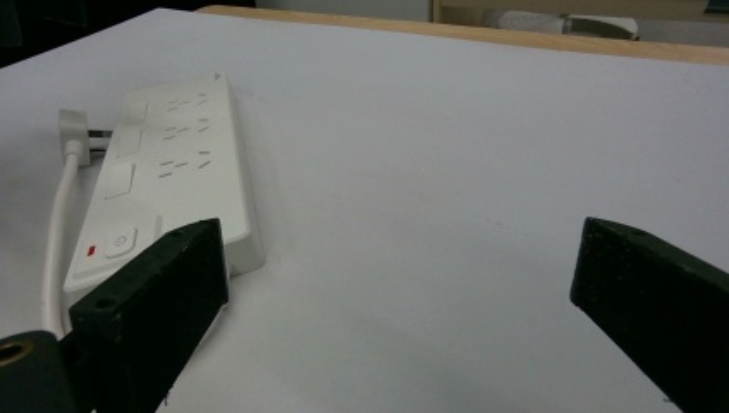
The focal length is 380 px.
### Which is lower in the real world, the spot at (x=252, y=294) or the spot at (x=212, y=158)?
The spot at (x=252, y=294)

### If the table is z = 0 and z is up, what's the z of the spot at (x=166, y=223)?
0.024 m

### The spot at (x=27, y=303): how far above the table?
0.000 m

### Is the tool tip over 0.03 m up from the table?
Yes

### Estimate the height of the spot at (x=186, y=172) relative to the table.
0.025 m

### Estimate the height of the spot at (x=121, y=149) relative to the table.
0.025 m

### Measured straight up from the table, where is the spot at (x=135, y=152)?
0.024 m

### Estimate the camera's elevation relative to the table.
0.149 m

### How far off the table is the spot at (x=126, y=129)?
0.025 m

